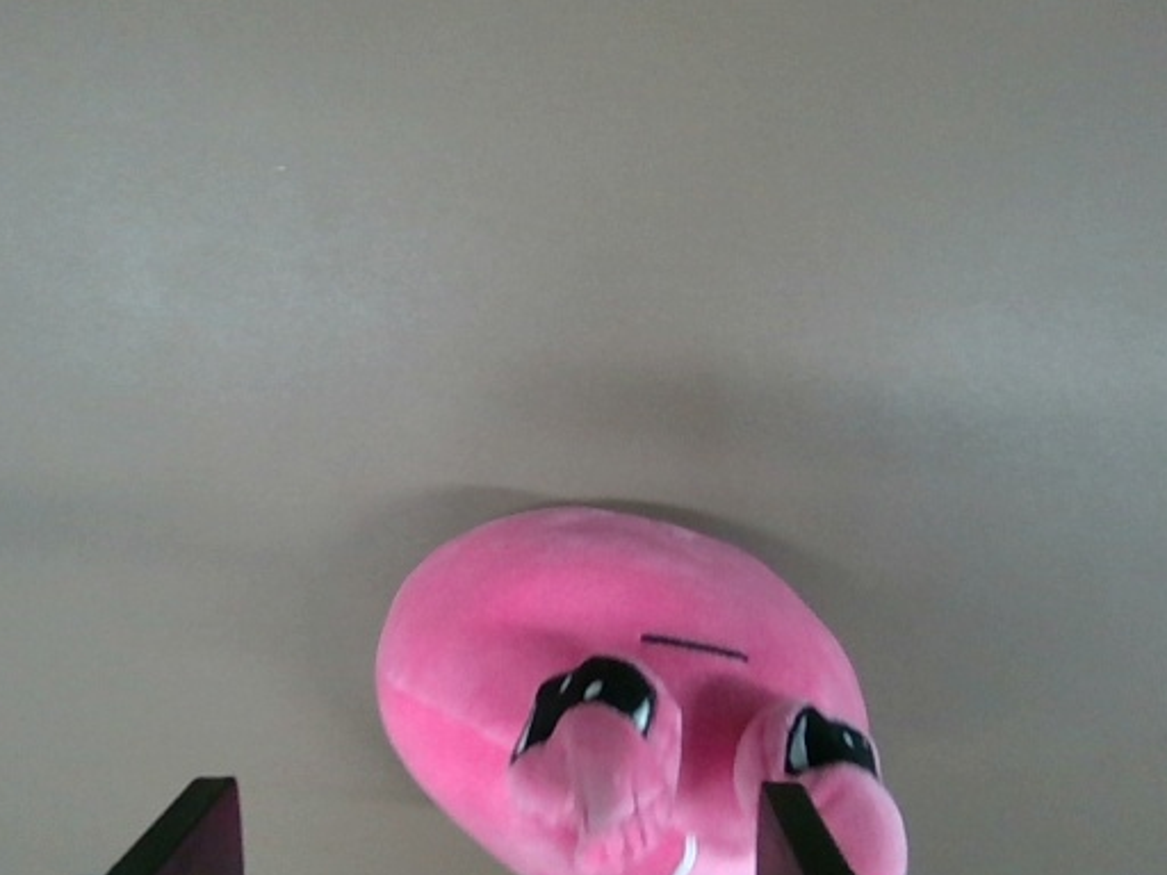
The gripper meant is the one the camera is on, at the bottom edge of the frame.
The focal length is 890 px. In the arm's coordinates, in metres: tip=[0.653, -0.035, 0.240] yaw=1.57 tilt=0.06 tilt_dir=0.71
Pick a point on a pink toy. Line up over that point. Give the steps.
Pink toy: at (600, 677)
Where the gripper would land: (506, 641)
Offset right in the image ≈ 0.027 m
Offset up in the image ≈ 0.001 m
Image right, in the arm's axes = (cos(yaw), sin(yaw)) = (cos(1.57), sin(1.57)) = (0.001, 1.000)
Image up, in the arm's axes = (-sin(yaw), cos(yaw)) = (-1.000, 0.001)
Move = offset right × image right + offset up × image up = 0.027 × (0.001, 1.000) + 0.001 × (-1.000, 0.001) = (-0.001, 0.027) m
Target = tip + move = (0.653, -0.035) + (-0.001, 0.027) = (0.652, -0.008) m
Length of the move = √((-0.001)² + 0.027²) = 0.027 m
Lined up to begin with (within 0.02 m)? 0.027 ≥ 0.02, so no
